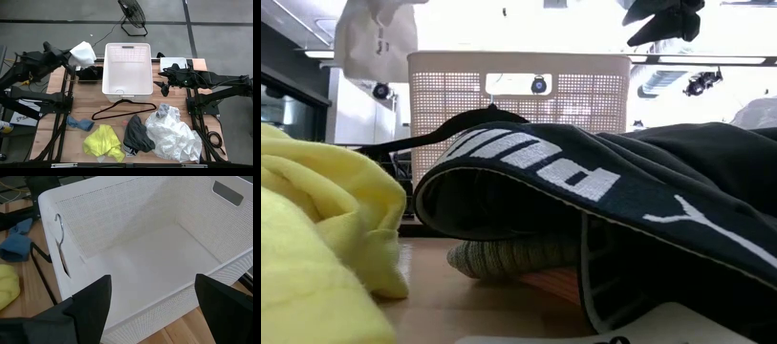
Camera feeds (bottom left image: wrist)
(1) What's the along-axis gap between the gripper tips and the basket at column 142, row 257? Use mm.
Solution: Still 345 millimeters.
